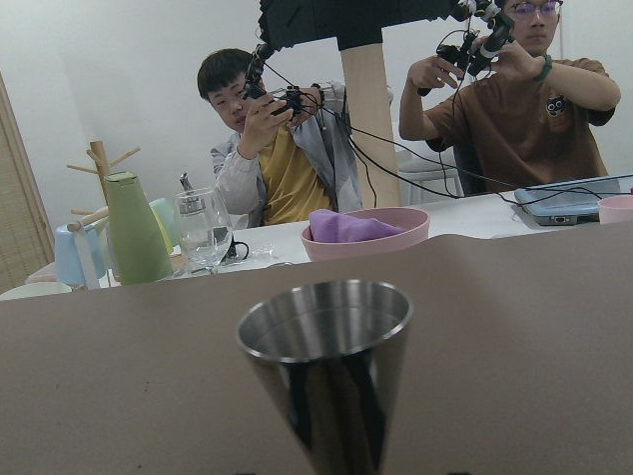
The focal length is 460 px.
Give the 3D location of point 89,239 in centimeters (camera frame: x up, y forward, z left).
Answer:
(-0.3, 72.7, 35.5)

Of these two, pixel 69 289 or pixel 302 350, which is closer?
pixel 302 350

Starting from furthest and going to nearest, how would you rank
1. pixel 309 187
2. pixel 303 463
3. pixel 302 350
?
pixel 309 187
pixel 303 463
pixel 302 350

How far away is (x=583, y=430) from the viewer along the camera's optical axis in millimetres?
222

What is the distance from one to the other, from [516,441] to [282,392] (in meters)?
0.163

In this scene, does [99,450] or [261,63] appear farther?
[261,63]

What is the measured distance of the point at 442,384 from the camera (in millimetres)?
277

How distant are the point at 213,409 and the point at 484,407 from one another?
0.162m

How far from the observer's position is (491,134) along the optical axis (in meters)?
1.479

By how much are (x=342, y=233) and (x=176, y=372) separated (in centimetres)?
38.7

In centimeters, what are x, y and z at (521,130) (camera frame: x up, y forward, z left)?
(33.2, 144.4, -63.8)

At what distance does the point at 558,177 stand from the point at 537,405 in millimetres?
1374

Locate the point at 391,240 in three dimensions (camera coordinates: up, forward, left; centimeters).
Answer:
(-0.4, 61.2, -9.9)

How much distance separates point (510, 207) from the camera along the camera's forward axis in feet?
3.363

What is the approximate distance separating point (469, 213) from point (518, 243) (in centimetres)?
56.5

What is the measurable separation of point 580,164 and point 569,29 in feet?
3.756

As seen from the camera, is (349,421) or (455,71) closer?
(349,421)

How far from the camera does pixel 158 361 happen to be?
368 millimetres

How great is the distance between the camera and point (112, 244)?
0.630 m

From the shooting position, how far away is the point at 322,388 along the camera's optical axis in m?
0.107

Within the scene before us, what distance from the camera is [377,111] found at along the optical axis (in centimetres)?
106.3

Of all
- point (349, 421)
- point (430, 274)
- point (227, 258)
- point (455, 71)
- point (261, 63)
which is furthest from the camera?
point (261, 63)

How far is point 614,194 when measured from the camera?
0.876 meters
